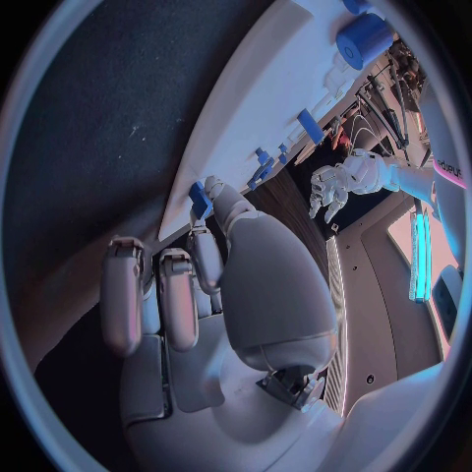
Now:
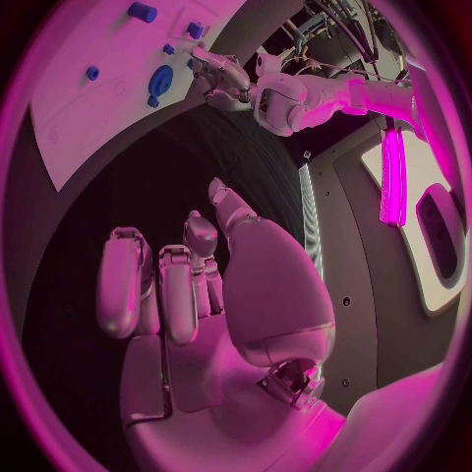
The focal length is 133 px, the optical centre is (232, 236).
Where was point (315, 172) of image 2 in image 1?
[342, 246]
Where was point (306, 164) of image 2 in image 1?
[333, 237]
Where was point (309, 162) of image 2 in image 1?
[336, 235]
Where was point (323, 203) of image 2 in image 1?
[350, 277]
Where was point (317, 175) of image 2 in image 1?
[344, 248]
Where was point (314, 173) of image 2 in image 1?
[341, 246]
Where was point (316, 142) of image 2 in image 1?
[344, 214]
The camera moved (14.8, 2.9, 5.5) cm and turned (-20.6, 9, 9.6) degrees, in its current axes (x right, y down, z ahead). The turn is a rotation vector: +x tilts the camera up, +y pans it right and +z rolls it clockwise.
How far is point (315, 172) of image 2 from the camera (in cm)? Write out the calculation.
Match in image 1: (342, 246)
Lens distortion: too large to triangulate
Depth ≈ 233.6 cm
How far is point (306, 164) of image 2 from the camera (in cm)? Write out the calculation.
Match in image 1: (333, 237)
Lens distortion: too large to triangulate
Depth ≈ 270.3 cm
